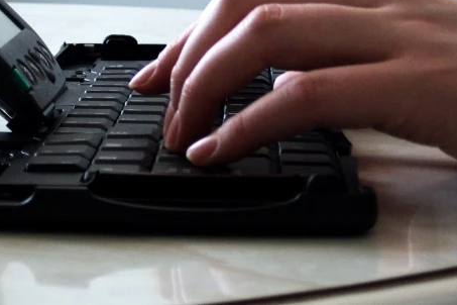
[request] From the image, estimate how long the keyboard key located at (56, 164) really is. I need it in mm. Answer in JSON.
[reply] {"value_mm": 17}
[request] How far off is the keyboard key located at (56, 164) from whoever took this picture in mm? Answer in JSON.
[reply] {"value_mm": 385}
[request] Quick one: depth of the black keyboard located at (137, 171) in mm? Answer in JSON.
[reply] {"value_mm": 383}
